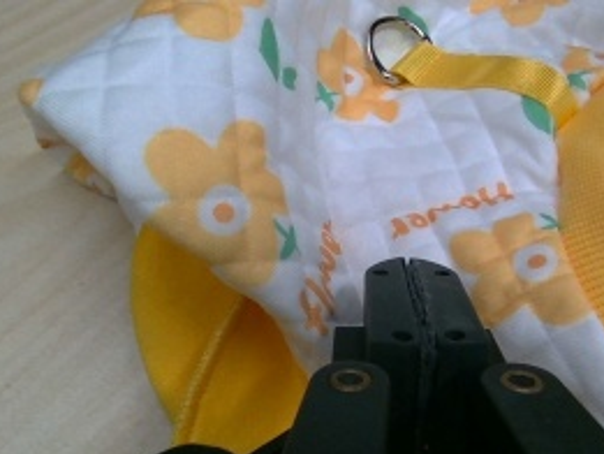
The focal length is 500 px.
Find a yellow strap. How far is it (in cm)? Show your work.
Pixel: (429, 68)
Endpoints: (405, 55), (575, 100)
Size in the image = √((575 - 405)² + (100 - 55)²) = 176 px
True size ≈ 4.8 cm
Depth = focal length × true size / size in the image = 500 × 4.8 / 176 = 13.6 cm
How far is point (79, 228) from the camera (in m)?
0.126
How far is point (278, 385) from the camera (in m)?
0.095
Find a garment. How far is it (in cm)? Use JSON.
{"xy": [290, 172], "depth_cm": 9.9}
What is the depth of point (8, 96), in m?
0.140
